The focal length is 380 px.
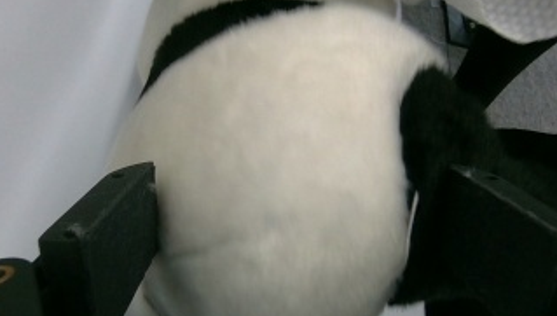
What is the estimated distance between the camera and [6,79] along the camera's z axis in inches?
9.02

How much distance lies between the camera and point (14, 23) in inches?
9.66

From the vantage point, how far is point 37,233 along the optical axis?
19.8 cm

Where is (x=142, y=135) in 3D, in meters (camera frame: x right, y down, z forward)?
(-0.044, -0.007, 0.119)

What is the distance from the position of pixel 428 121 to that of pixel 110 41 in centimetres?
23.3

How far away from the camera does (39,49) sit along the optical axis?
0.241m

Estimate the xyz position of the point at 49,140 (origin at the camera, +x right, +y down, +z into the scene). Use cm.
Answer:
(-13.6, -1.0, 21.9)

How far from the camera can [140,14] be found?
26.8 cm

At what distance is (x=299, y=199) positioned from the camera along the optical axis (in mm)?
104

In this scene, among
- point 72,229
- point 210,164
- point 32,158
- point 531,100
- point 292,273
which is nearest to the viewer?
point 72,229

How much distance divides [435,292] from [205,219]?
6.1cm

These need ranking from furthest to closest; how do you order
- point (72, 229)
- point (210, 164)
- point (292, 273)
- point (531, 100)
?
point (531, 100) > point (210, 164) > point (292, 273) > point (72, 229)

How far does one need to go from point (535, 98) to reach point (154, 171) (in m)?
1.422

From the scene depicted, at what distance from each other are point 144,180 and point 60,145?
0.163 m

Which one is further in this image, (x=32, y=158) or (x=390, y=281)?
(x=32, y=158)

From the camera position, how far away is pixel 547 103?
122.7 cm

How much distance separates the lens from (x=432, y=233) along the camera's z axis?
0.096 metres

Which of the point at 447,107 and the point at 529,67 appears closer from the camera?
the point at 447,107

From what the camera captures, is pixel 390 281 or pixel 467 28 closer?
pixel 390 281

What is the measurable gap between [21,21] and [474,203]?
28.9 centimetres

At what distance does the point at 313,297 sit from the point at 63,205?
6.91 inches

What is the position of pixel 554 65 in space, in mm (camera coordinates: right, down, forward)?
(927, -312, 1304)

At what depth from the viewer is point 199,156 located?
0.382 ft
